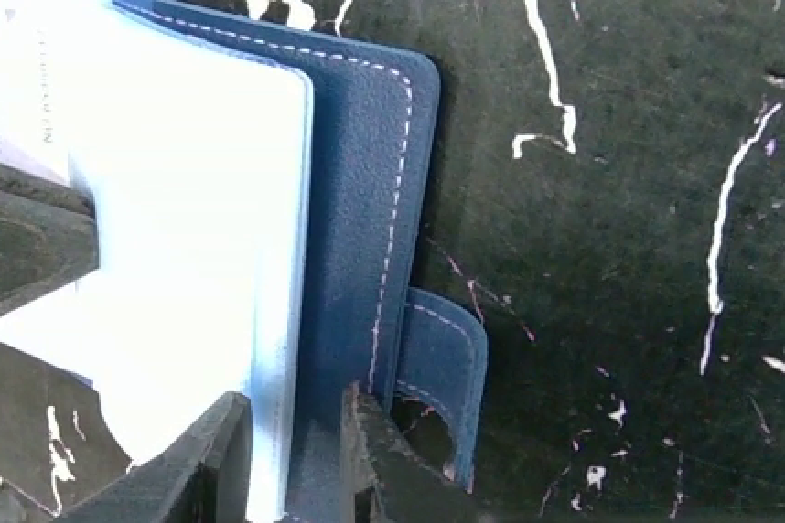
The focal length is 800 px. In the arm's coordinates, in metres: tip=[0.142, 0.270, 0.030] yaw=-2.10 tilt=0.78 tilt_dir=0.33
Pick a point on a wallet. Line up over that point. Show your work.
Wallet: pixel (392, 339)
Where the gripper would land: (332, 382)
Offset right in the picture ~ 0.014 m
Offset up in the picture ~ 0.013 m
Picture right, in the arm's axes = (cos(yaw), sin(yaw)) = (cos(-2.10), sin(-2.10)) = (-0.505, -0.863)
Picture up, in the arm's axes = (-sin(yaw), cos(yaw)) = (0.863, -0.505)
Move = offset right * picture right + offset up * picture up = 0.014 * (-0.505, -0.863) + 0.013 * (0.863, -0.505) = (0.004, -0.019) m
Target = tip + move = (0.142, 0.270) + (0.004, -0.019) = (0.146, 0.251) m
Distance to move = sqrt(0.004**2 + (-0.019)**2) = 0.019 m
Lined up to begin with (within 0.02 m)? 0.019 < 0.02, so yes
